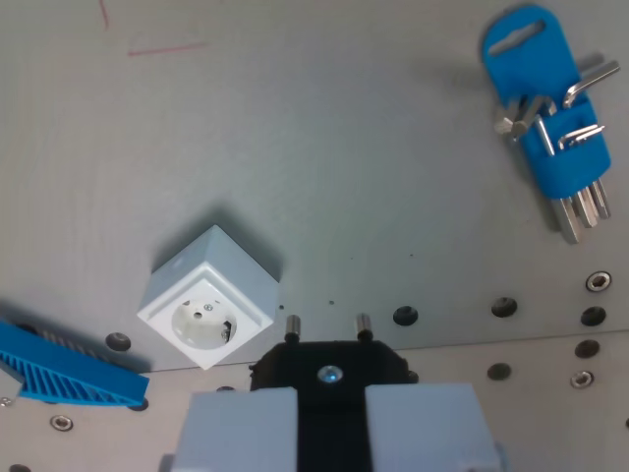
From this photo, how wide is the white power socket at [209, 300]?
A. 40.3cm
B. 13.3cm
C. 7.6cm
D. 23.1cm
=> C. 7.6cm
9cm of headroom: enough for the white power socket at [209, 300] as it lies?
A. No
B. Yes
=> B. Yes
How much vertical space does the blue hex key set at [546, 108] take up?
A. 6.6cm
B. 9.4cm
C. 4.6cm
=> C. 4.6cm
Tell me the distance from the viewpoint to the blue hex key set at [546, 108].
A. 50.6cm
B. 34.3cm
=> B. 34.3cm
